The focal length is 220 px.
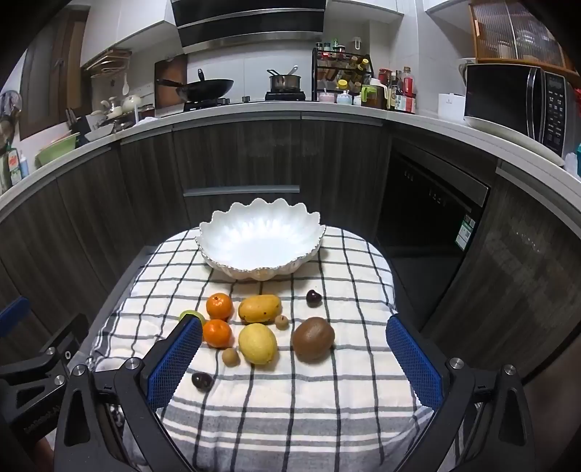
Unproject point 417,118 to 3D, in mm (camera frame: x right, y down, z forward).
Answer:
(399, -428, 552)

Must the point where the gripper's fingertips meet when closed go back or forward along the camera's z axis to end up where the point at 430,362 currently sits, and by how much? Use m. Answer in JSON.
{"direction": "back", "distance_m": 0.064}

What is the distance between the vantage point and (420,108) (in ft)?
2.534

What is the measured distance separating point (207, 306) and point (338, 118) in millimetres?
869

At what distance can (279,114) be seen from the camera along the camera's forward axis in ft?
2.666

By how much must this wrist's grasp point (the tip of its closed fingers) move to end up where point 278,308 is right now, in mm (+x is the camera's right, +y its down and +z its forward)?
(-27, 63, 244)

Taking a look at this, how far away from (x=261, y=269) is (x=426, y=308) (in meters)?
0.582

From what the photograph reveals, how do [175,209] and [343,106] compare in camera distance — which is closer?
[343,106]

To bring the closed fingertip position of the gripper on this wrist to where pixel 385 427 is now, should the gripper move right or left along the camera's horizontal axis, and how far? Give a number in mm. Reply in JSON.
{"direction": "right", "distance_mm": 121}

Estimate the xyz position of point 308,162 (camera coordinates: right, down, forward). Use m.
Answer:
(0.065, -0.392, 0.943)

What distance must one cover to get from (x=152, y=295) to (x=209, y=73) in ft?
4.817

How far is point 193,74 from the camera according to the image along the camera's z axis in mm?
1059

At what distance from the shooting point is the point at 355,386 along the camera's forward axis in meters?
0.269

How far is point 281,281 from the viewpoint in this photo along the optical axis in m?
0.449

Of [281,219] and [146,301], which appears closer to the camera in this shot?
[146,301]

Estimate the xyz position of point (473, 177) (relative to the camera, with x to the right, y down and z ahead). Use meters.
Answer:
(0.431, -0.175, 0.389)

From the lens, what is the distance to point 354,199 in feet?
3.433

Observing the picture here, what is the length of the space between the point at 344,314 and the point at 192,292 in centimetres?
29.8

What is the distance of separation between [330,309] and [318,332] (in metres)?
0.097

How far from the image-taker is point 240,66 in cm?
106.5

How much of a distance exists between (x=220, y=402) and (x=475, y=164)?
2.232 ft

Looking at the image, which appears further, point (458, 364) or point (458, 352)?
point (458, 352)

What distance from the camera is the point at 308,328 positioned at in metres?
0.306

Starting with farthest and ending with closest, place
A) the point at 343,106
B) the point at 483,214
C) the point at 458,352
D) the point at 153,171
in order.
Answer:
the point at 153,171 > the point at 343,106 > the point at 458,352 > the point at 483,214

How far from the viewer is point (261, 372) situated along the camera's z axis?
0.949 ft

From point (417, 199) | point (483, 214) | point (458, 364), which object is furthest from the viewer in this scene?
point (417, 199)

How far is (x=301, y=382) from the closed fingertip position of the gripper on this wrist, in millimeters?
212
